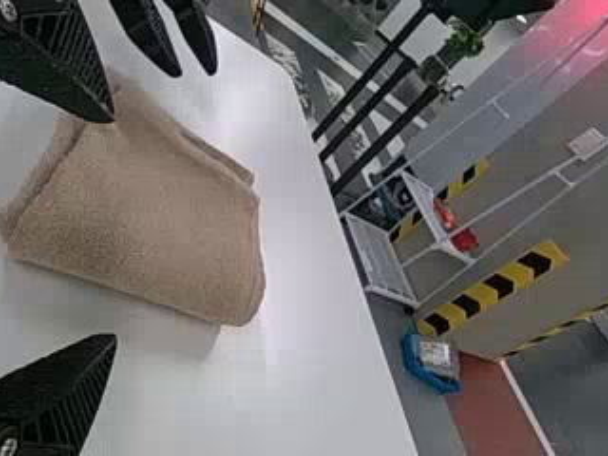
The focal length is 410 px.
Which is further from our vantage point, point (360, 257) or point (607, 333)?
point (607, 333)

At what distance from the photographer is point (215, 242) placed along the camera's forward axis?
331mm

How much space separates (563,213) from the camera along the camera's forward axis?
190.8 centimetres

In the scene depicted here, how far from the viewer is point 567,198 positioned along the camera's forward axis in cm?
191.5

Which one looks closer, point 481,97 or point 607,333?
point 481,97

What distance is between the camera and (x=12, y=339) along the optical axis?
231mm

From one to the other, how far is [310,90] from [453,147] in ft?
5.936

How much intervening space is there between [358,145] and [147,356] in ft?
11.763

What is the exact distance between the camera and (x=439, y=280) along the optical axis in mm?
2263

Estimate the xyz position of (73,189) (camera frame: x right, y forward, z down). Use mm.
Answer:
(-159, 273, -27)

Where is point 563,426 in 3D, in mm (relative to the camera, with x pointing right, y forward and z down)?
(1680, 2767, 1292)

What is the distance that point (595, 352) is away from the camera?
15.333ft

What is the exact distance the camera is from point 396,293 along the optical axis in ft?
7.357

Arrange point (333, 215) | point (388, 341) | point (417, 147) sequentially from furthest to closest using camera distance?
point (417, 147) > point (388, 341) > point (333, 215)

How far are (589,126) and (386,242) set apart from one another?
1.149m

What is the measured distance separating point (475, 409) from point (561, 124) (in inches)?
58.70

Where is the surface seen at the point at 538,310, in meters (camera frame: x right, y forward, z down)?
(1.243, 2.257, 0.440)

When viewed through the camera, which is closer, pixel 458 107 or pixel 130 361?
pixel 130 361

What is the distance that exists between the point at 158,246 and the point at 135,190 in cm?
5.2

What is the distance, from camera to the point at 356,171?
2.406m

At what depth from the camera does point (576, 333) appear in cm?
466.5

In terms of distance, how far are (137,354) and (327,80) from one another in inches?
182.65

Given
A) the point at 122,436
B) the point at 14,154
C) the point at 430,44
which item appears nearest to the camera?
the point at 122,436
